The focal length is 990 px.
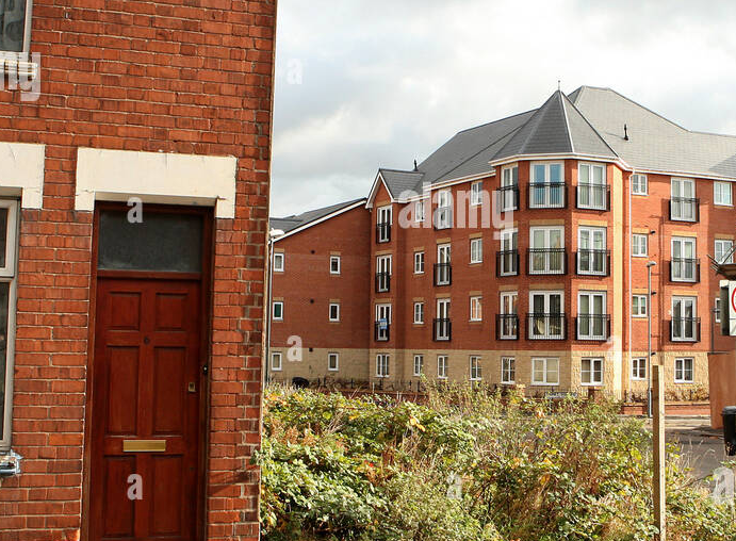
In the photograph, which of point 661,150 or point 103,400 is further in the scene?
point 661,150

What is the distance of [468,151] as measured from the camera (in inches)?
2291

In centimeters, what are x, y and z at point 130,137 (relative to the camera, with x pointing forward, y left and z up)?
(783, 181, 102)

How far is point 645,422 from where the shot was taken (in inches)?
417

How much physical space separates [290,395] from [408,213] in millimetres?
48945

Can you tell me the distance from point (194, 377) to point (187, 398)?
17cm

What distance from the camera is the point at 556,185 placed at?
158 ft

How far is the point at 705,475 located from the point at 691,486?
1.47m

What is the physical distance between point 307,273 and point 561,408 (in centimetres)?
5165

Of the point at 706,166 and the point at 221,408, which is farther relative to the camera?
the point at 706,166

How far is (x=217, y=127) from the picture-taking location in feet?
26.1

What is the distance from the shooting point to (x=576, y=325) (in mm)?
47259

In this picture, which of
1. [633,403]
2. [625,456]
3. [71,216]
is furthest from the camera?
[633,403]

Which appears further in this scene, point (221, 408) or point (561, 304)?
point (561, 304)

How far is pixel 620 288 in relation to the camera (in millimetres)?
48006

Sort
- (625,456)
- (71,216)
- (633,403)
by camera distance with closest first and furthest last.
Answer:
(71,216) < (625,456) < (633,403)

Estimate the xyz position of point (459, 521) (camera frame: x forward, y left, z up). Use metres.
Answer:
(8.34, -0.77, -2.11)

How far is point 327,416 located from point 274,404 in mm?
708

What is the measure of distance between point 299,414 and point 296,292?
51640 millimetres

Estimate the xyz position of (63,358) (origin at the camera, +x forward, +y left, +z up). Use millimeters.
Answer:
(7607, 2243, -650)

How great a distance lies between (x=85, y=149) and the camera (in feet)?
25.3

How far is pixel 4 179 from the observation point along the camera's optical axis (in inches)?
300

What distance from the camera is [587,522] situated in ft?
30.4
